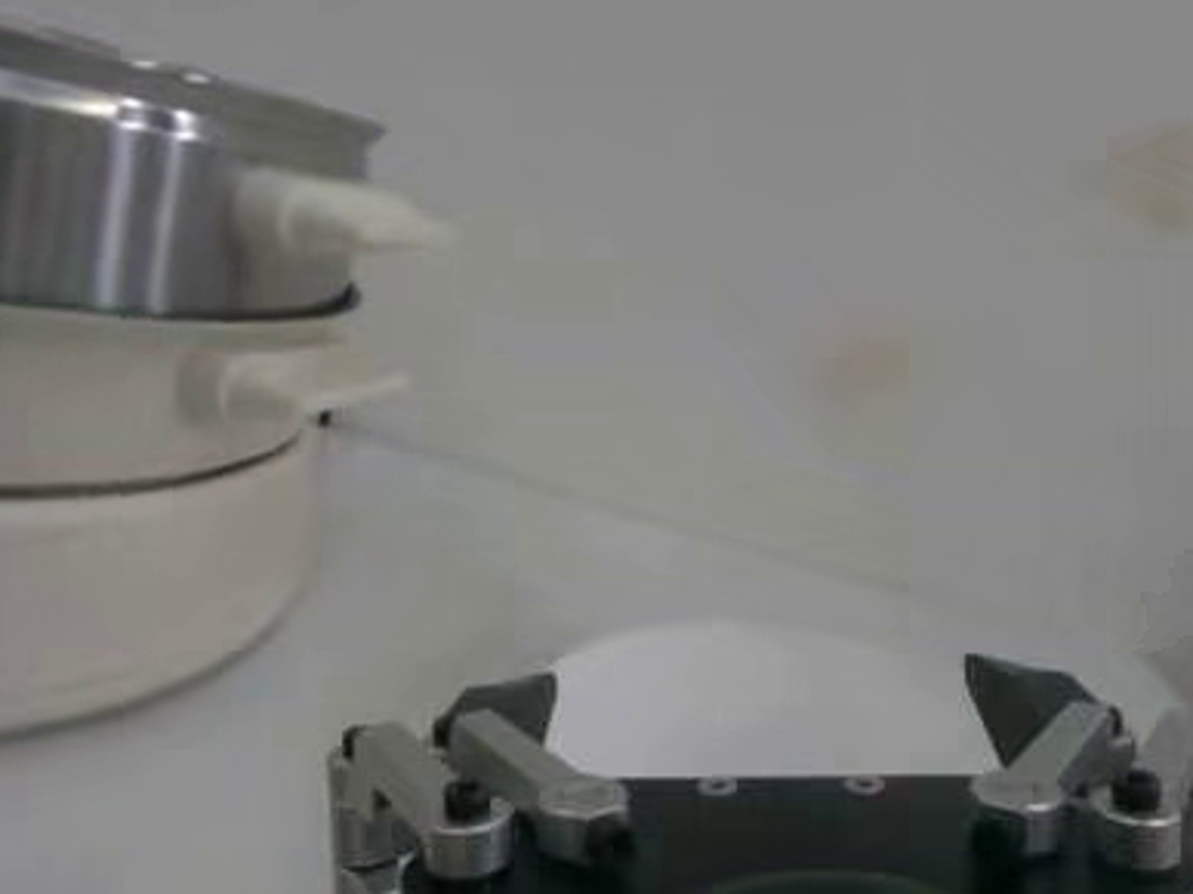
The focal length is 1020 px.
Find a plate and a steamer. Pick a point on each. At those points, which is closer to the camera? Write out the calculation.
Plate: at (775, 695), depth ≈ 48.7 cm
Steamer: at (20, 420), depth ≈ 29.7 cm
Comparison: 29.7 < 48.7
Closer: steamer
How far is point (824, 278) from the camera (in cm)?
68.9
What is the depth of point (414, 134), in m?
0.701
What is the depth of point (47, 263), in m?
0.287
